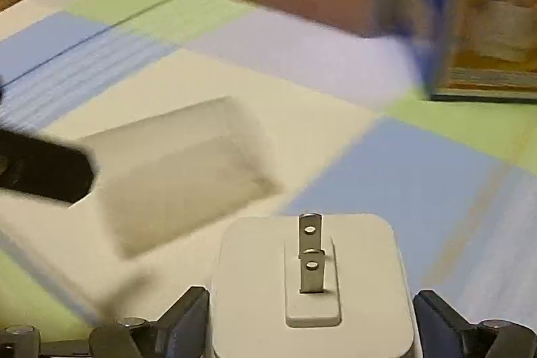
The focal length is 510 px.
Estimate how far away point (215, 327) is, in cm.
12.2
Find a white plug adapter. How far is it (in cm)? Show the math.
Location: (311, 335)
Edges: (210, 322), (413, 311)
Span in pixels = √((413 - 210)² + (322 - 311)²) = 203 px
Actual span ≈ 5.1 cm
Distance from the camera = focal length × actual span / span in pixels = 510 × 5.1 / 203 = 12.8 cm
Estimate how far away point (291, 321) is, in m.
0.121
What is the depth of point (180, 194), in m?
0.212
